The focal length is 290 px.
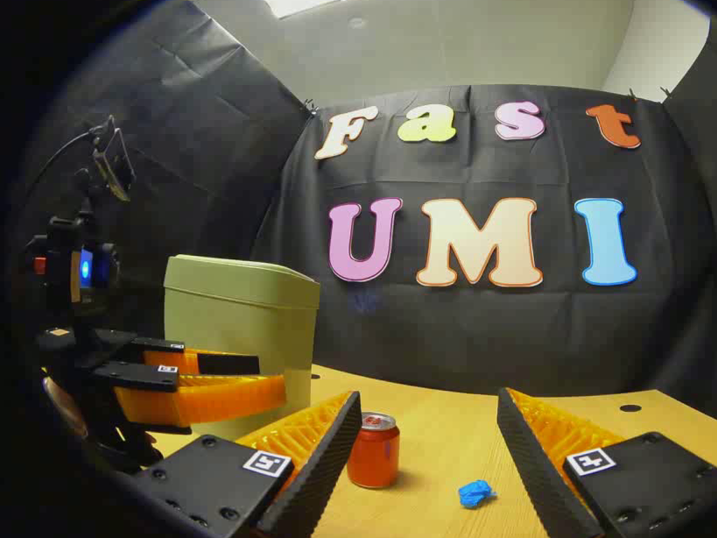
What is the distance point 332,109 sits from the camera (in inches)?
57.40

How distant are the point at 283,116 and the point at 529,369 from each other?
166.4cm

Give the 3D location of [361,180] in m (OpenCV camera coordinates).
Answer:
(-0.003, -0.416, 1.119)

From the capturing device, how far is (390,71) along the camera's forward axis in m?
1.445

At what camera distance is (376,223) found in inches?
39.79

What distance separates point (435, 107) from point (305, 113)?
0.804 meters

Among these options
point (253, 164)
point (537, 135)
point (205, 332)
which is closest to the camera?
point (205, 332)

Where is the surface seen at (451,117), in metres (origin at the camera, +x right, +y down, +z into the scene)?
(0.358, -0.751, 1.006)

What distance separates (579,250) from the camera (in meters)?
0.611

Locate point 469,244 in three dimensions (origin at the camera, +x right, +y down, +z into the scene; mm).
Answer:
(337, -88, 804)

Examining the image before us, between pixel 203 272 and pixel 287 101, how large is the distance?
1.410m

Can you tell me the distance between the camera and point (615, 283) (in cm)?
52.1

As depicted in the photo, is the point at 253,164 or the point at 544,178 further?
the point at 253,164

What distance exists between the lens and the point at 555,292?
62.4cm

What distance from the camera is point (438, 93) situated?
1.105 metres

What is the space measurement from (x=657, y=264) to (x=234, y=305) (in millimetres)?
987

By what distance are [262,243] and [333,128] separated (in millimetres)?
781

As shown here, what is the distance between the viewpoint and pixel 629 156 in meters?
0.556

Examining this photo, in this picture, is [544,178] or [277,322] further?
[544,178]

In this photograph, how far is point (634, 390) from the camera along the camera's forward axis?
16.16 inches

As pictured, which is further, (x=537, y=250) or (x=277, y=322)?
(x=537, y=250)

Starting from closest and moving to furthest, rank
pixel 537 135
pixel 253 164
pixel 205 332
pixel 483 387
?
pixel 205 332 < pixel 483 387 < pixel 537 135 < pixel 253 164

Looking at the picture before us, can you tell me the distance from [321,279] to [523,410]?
1.010 meters
